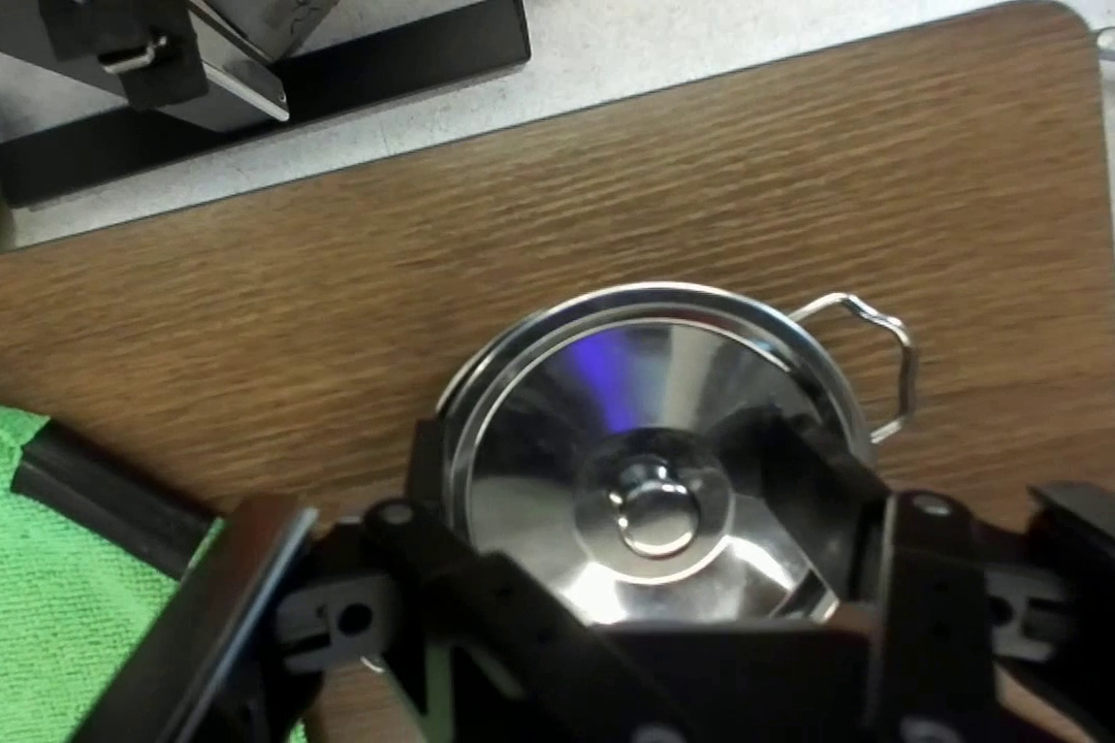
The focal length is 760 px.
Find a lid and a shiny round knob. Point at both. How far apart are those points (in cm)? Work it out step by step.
Lid: pixel (600, 404), depth: about 16.7 cm
Shiny round knob: pixel (656, 509), depth: about 16.4 cm
Offset in the image plane: about 2.5 cm
Depth offset = 16.7 - 16.4 = 0.3 cm
Total distance = sqrt(offset in the image plane^2 + depth offset^2) = sqrt(2.5^2 + 0.3^2) = 2.5 cm
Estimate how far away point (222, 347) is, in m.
0.202
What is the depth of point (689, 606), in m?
0.176
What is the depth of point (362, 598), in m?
0.114
